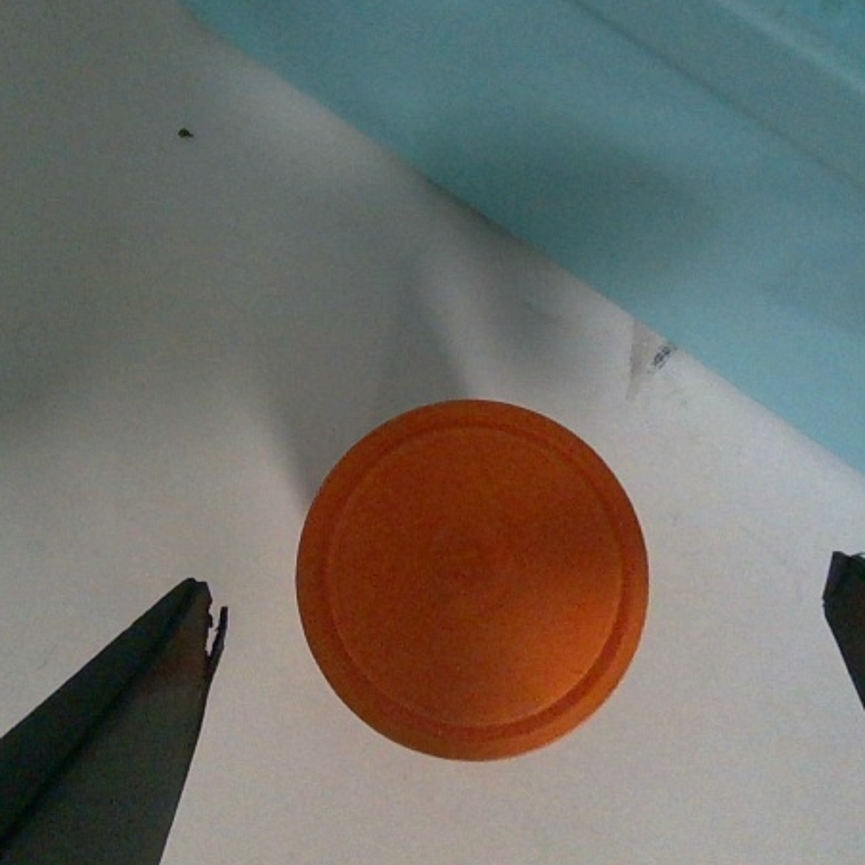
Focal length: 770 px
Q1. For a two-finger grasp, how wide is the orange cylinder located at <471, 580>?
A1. 4.6 centimetres.

